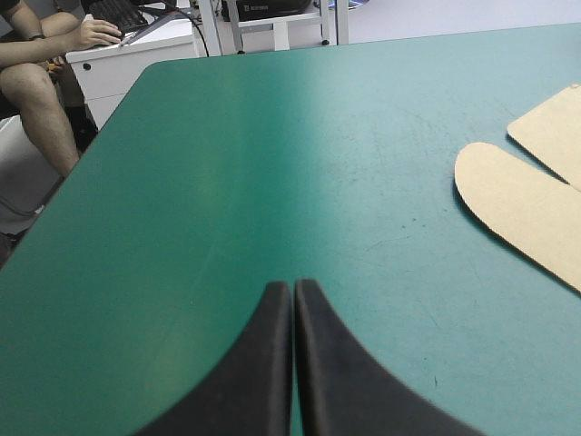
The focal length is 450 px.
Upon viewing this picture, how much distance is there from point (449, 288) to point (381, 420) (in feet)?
0.939

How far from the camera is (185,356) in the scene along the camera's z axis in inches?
11.81

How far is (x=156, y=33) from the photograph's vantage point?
1.505 metres

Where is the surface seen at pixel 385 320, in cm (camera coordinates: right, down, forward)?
(6.7, 8.5, 30.8)

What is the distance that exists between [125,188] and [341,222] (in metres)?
0.226

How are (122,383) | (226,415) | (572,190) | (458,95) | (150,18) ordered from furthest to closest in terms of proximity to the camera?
1. (150,18)
2. (458,95)
3. (572,190)
4. (122,383)
5. (226,415)

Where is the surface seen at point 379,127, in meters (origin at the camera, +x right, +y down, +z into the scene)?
(0.104, -0.077, 0.509)

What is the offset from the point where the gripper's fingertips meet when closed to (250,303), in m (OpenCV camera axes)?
(-0.029, 0.048, 0.209)

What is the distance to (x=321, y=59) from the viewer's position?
684 mm

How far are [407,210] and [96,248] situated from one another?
0.896 ft

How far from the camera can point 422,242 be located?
0.362 meters

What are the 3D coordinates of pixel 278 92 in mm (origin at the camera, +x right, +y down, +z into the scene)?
(-12, -140, 607)

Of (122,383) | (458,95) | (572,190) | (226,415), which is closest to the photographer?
(226,415)

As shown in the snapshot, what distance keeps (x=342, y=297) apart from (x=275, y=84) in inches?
15.02

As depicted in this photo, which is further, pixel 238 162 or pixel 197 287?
pixel 238 162

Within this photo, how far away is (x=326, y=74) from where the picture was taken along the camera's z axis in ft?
2.092

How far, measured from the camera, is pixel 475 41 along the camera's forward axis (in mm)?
677

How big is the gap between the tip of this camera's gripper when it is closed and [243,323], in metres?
0.207

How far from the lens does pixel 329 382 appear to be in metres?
0.071

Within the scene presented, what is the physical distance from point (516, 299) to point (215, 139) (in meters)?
0.350

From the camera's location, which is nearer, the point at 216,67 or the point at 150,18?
the point at 216,67

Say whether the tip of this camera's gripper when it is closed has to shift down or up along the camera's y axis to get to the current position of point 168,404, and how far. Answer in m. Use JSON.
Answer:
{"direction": "down", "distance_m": 0.096}

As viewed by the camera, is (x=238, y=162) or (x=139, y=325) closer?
(x=139, y=325)

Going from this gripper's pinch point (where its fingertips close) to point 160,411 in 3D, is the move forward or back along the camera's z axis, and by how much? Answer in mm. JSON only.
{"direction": "forward", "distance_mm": 152}

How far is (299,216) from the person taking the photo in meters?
0.401

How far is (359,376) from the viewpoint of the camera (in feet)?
0.240

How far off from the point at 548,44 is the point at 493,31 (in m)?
0.087
